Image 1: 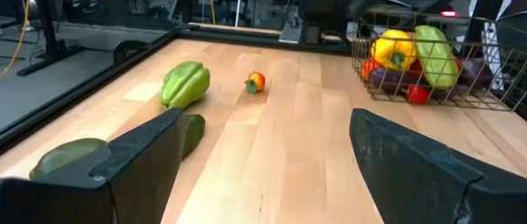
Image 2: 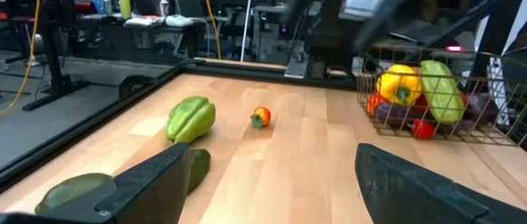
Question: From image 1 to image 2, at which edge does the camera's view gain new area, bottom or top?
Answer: top

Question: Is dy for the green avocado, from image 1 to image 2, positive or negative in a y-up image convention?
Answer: negative

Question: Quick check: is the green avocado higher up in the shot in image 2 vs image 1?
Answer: no

